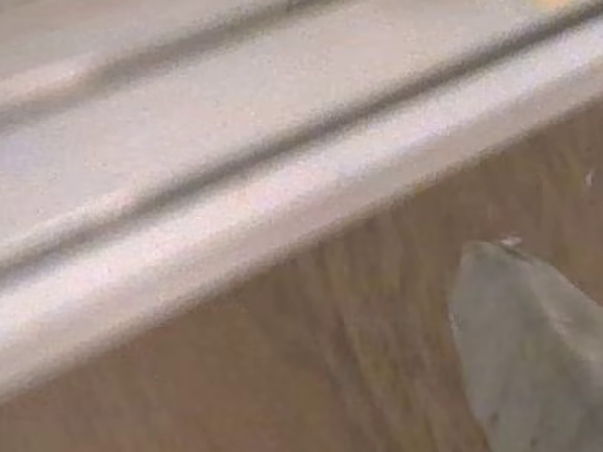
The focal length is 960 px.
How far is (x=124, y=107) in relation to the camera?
0.977ft

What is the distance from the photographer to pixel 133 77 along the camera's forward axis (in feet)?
0.983

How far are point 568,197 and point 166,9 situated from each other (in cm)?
28.3

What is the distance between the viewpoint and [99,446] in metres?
0.358

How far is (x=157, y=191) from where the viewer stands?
11.99 inches

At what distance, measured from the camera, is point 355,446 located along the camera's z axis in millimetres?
434

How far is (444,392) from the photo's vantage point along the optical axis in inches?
18.43

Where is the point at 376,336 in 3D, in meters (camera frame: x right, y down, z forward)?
(0.031, 0.049, 0.446)

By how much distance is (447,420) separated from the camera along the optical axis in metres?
0.468

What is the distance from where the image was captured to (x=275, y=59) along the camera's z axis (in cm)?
33.4

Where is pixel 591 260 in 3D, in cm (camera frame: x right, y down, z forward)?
(14.1, 1.9, 53.3)

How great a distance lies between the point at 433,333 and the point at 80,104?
0.234 m

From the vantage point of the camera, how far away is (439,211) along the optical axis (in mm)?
474

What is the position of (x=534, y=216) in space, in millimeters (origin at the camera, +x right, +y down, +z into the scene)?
(108, -4, 511)
